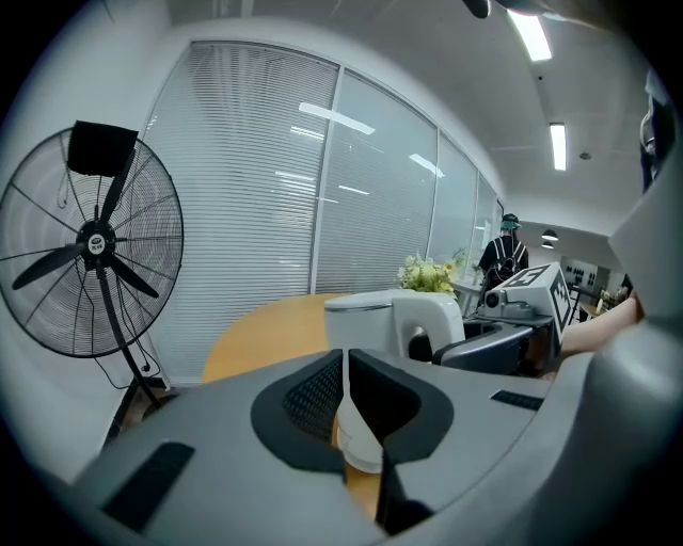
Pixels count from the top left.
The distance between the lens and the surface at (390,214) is 43.4 in.
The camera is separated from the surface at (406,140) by 39.9 in.
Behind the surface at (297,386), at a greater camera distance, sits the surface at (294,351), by 14.9 in.
